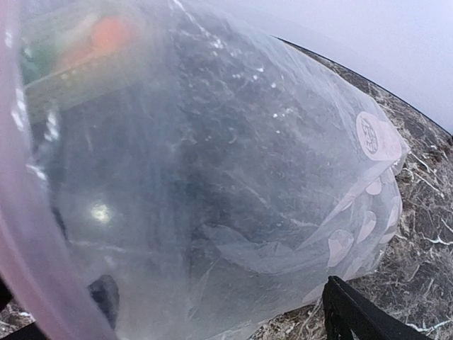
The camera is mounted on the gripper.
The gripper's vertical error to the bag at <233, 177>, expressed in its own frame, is 5.7cm down.
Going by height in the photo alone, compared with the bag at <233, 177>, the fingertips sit lower.
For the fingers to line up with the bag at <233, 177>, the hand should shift 1.7cm right.
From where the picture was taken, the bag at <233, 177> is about 31.6cm away.
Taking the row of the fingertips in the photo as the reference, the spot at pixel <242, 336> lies below it.
